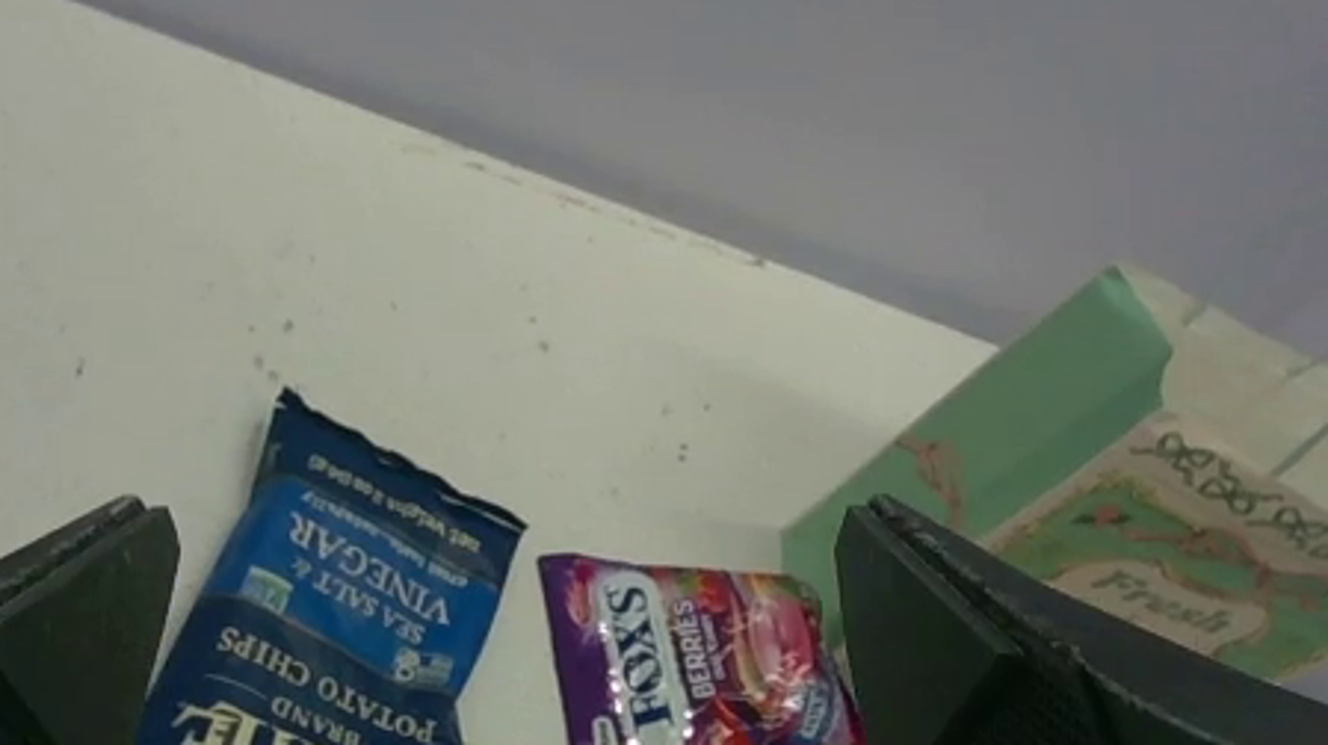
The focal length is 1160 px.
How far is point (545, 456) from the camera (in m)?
0.67
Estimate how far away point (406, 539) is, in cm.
56.2
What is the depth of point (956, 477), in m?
0.60
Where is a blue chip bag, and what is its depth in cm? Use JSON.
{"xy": [353, 545], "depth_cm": 54.4}
